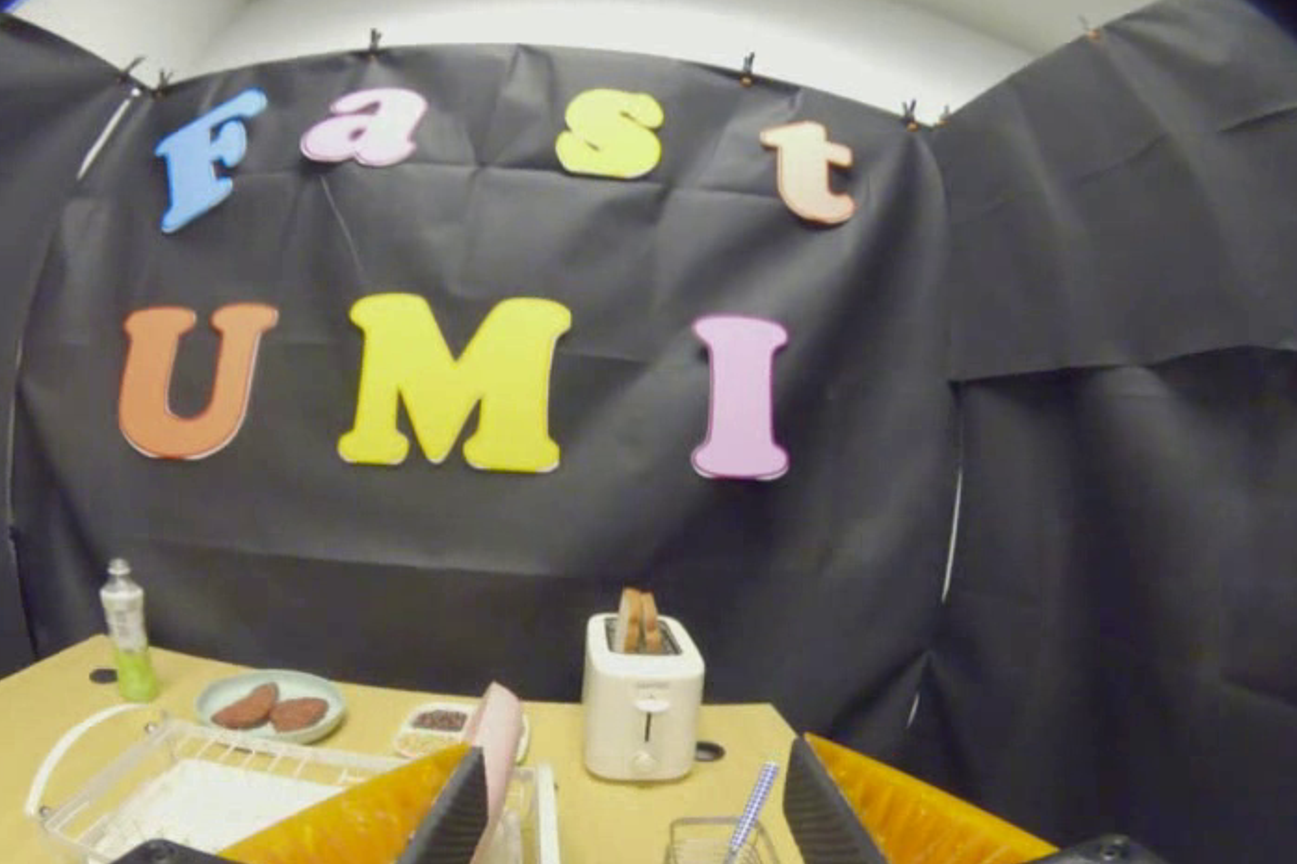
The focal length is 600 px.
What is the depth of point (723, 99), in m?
0.901
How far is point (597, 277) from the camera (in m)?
0.895
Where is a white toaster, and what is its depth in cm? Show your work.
Pixel: (645, 686)
Opposite edges: (584, 696), (699, 700)
Size in the image = sqrt((699 - 584)^2 + (700 - 696)^2) = 115 px
Actual size ≈ 12.2 cm
Distance = focal length * actual size / size in the image = 600 * 12.2 / 115 = 63.7 cm
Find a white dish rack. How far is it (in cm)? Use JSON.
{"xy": [199, 785], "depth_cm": 41.6}
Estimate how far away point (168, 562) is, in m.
0.784
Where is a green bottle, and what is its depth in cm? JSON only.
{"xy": [132, 599], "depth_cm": 55.3}
